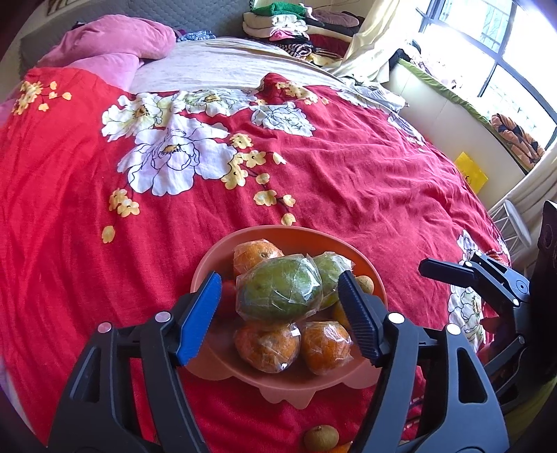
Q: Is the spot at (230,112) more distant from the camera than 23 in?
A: no
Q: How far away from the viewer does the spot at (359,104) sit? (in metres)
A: roughly 0.454 m
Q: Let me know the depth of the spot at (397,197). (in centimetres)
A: roughly 24.7 cm
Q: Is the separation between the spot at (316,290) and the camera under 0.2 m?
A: yes
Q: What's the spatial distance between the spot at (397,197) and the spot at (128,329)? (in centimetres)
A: roughly 29.5 cm
